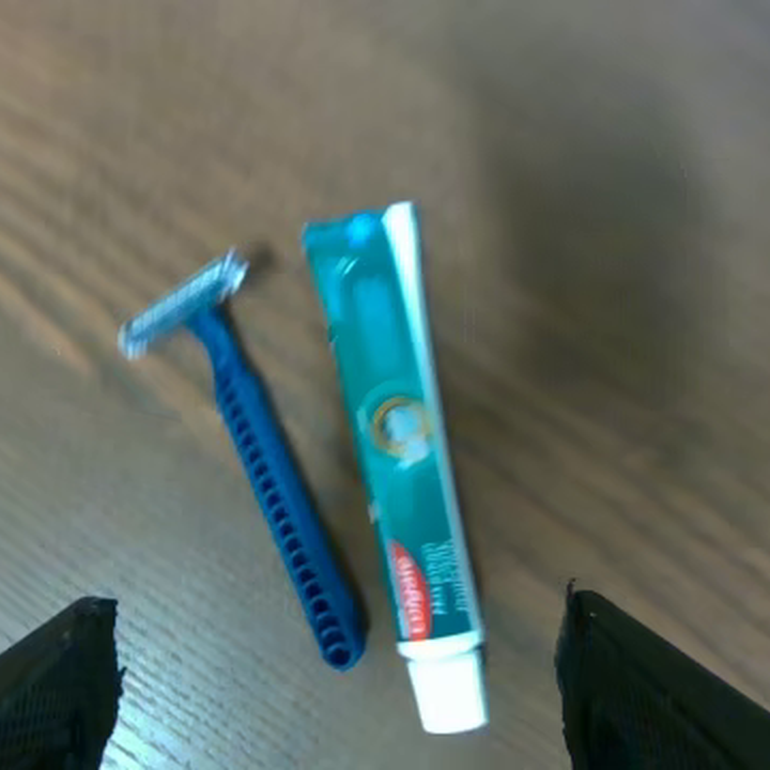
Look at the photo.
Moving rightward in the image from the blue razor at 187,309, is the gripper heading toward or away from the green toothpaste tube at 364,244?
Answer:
toward
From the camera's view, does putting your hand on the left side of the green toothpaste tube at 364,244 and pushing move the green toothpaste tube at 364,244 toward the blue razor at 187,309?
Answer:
no
